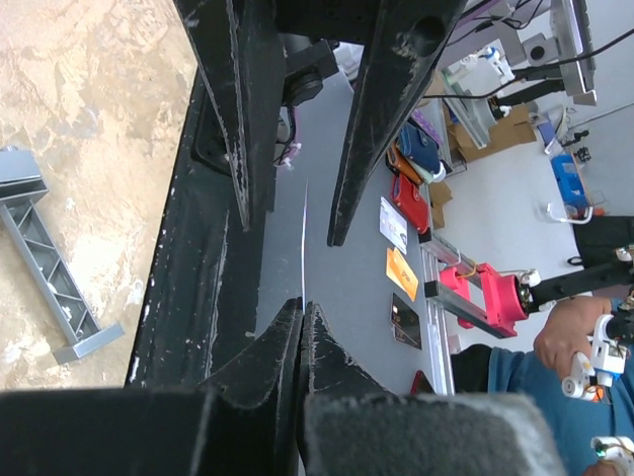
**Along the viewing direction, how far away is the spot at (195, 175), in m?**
Roughly 0.393 m.

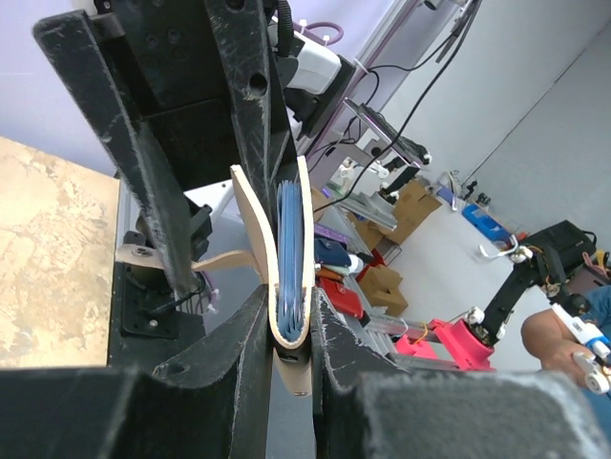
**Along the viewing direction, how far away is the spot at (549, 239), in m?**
Roughly 2.472 m.

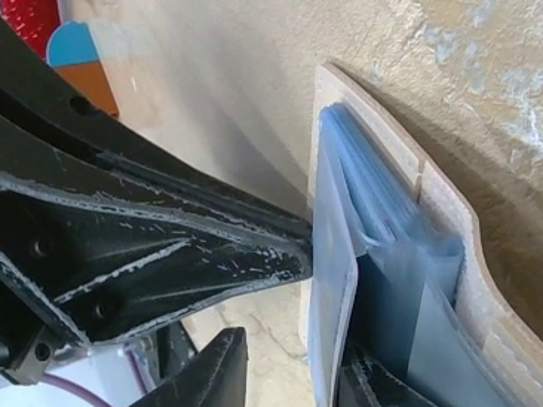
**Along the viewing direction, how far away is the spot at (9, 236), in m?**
Roughly 0.167 m.

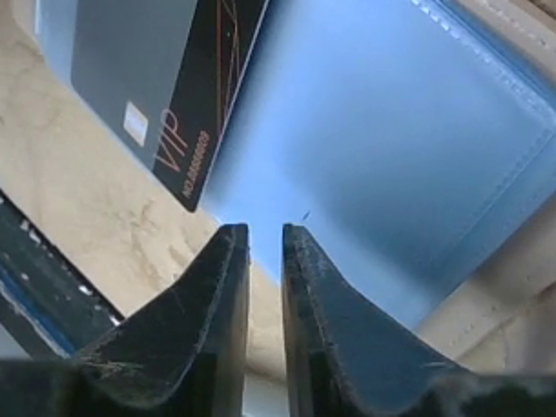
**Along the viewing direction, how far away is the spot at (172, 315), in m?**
Roughly 0.095 m.

